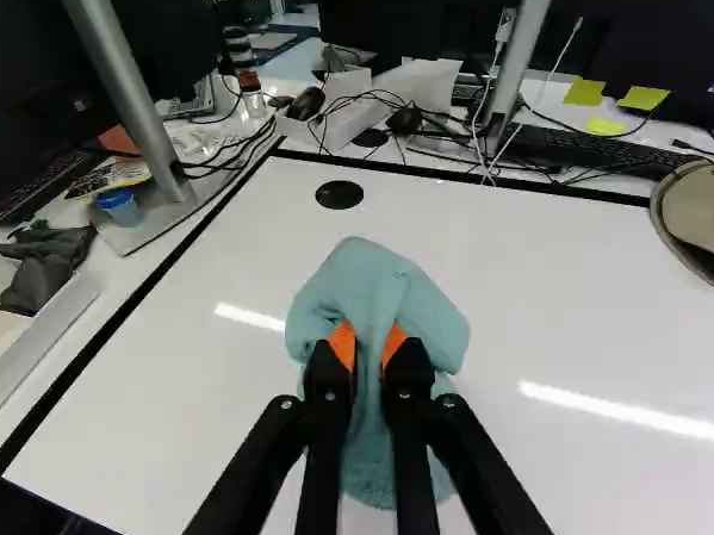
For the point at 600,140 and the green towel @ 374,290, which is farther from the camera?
the point at 600,140
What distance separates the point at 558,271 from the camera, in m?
0.40 m
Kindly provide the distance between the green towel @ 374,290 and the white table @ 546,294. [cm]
34 cm
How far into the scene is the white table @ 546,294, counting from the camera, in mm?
374 mm
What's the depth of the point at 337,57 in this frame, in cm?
66 cm
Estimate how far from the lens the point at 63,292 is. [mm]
377 mm
